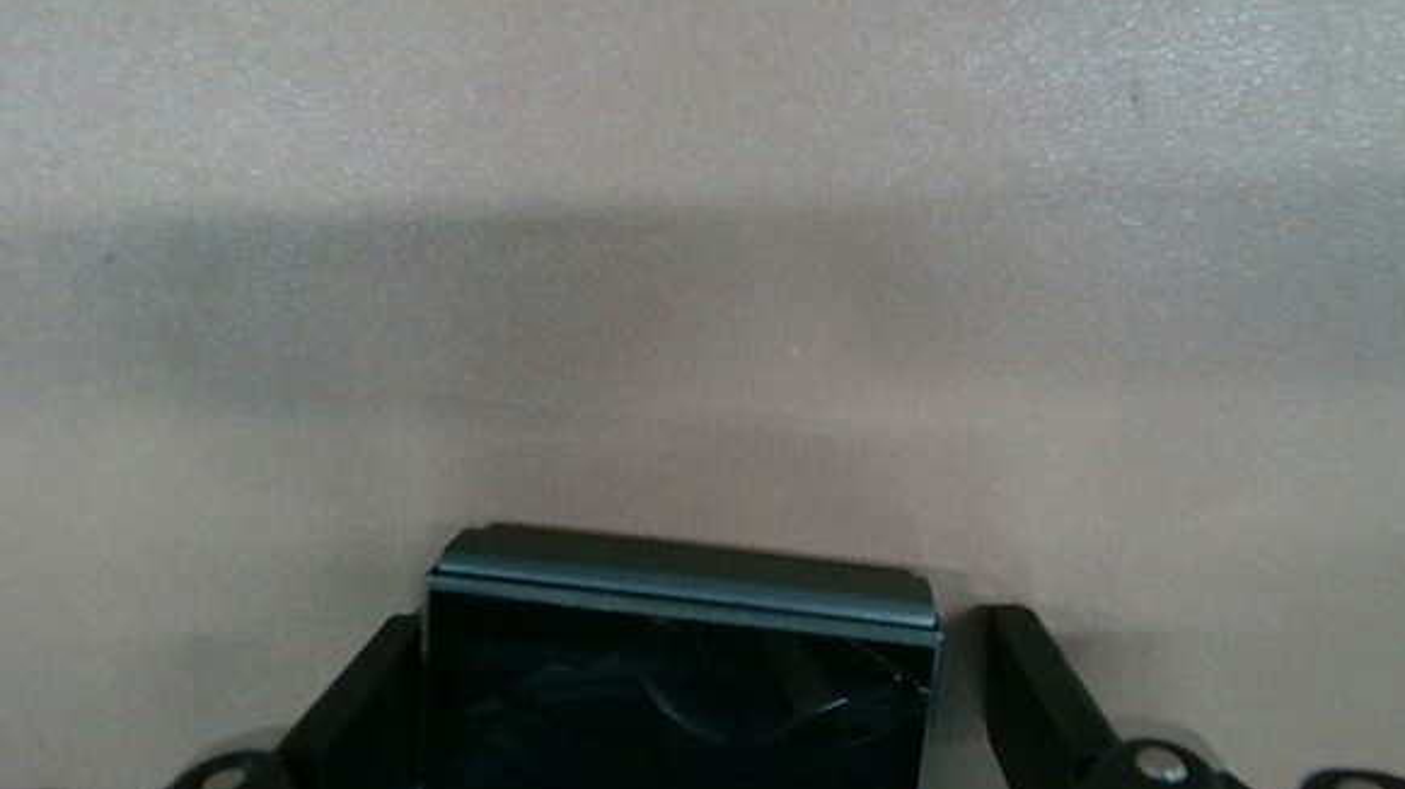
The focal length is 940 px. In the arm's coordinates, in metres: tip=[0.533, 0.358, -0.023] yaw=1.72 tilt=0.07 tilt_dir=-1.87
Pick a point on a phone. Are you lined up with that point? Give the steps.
Phone: pixel (678, 722)
Going straight down, the gripper lands at: (717, 627)
Offset right in the picture ≈ -0.002 m
Offset up in the picture ≈ 0.003 m
Picture right, in the arm's axes = (cos(yaw), sin(yaw)) = (cos(1.72), sin(1.72)) = (-0.149, 0.989)
Picture up, in the arm's axes = (-sin(yaw), cos(yaw)) = (-0.989, -0.149)
Move = offset right · picture right + offset up · picture up = -0.002 · (-0.149, 0.989) + 0.003 · (-0.989, -0.149) = (-0.003, -0.002) m
Goal = tip + move = (0.533, 0.358) + (-0.003, -0.002) = (0.530, 0.356) m
Distance to move = √((-0.003)² + (-0.002)²) = 0.004 m
Lined up (within 0.02 m)? 0.004 < 0.02, so yes
